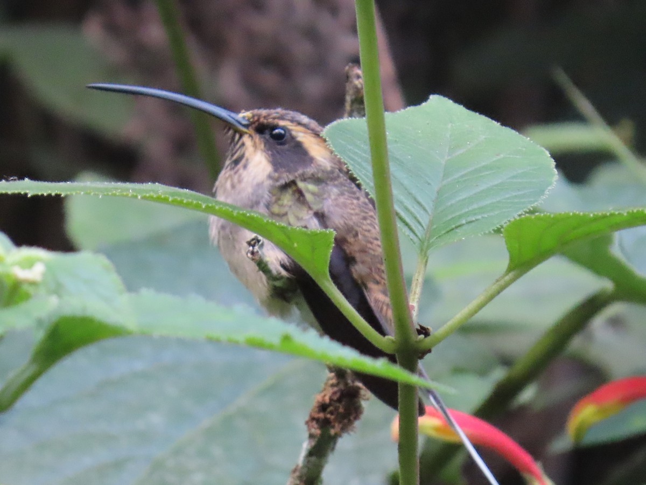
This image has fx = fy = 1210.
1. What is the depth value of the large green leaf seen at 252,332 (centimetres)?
Somewhere near 20.3 centimetres.
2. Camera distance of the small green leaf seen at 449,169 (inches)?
It's 10.3 inches away.
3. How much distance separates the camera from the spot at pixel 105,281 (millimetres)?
Somewhere near 229 millimetres.
